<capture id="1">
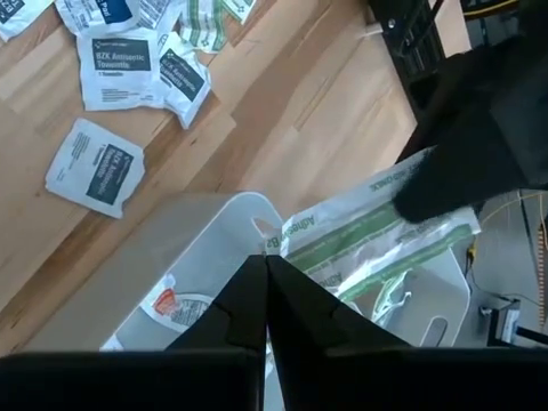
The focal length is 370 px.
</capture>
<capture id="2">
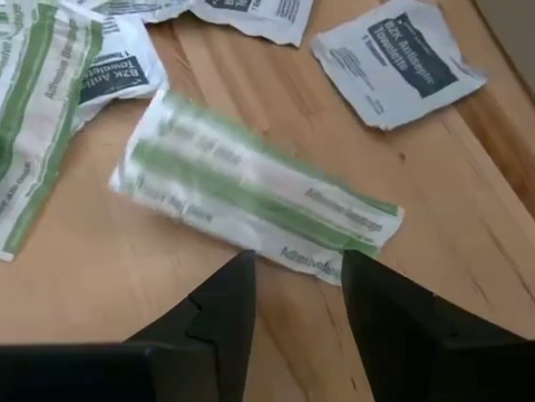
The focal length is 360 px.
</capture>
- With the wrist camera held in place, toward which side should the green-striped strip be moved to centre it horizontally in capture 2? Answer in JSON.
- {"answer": "right"}
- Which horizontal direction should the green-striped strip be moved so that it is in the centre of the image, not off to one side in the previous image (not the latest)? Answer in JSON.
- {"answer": "left"}
